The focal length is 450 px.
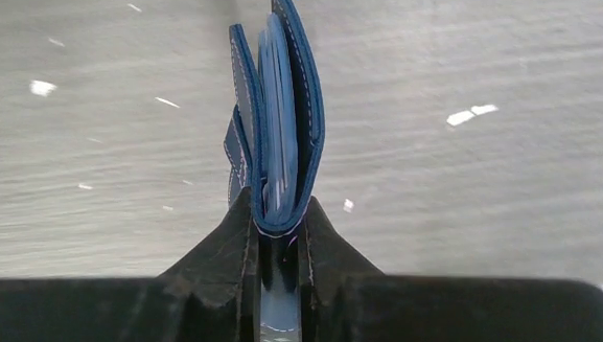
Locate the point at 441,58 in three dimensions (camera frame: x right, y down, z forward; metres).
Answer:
(0.075, -0.060, 0.240)

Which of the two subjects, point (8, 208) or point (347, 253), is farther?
point (8, 208)

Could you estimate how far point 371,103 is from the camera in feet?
0.823

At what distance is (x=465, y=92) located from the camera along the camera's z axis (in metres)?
0.251

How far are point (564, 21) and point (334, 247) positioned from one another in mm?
210

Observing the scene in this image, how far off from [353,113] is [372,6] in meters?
0.059

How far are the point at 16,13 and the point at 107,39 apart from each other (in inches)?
1.74

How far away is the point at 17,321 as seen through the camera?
0.104 feet

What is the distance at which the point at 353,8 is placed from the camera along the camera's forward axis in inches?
8.81

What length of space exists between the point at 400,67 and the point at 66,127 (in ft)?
0.615

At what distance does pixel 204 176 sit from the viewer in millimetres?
270

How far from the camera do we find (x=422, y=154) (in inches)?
10.63

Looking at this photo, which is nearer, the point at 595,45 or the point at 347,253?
the point at 347,253

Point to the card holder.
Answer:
[290,99]

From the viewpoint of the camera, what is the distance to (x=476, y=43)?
23.7 centimetres

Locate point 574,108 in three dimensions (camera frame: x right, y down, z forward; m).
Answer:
(0.156, -0.036, 0.260)

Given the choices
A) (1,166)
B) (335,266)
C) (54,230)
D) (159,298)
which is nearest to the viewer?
(159,298)

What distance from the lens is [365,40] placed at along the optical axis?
232 mm
